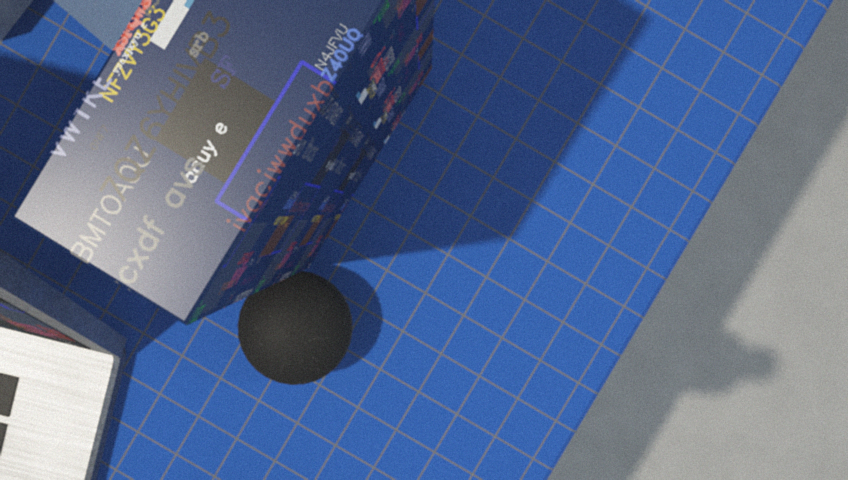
Input: Tell me the distance between the camera and point 315,181. (Unit: mm) Reply in plain English.
Output: Along the camera's viewing axis, point 315,181 is 241 mm out.
Input: checking depth order, the ball at 295,329 or the box at 227,142 nearer the camera? Reply in plain English.
Output: Depth-wise, of the ball at 295,329 and the box at 227,142, the nearer is the box.
Input: What's the range from the camera to point 342,348? (Unit: mm) Reply in plain English.
Output: Point 342,348 is at a depth of 348 mm.
Input: What distance separates the box at 227,142 from the ball at 295,329? (Unit: mm) Reply in plain English.
Output: The distance of the box at 227,142 from the ball at 295,329 is about 161 mm.
Input: I want to know how far point 799,313 is from the camera. (Unit: mm) Reply in plain English.
Output: In camera coordinates, point 799,313 has a depth of 1294 mm.
Input: Find the depth of point 763,363. (Unit: mm) Reply in plain English.
Output: The camera is separated from point 763,363 by 1296 mm.
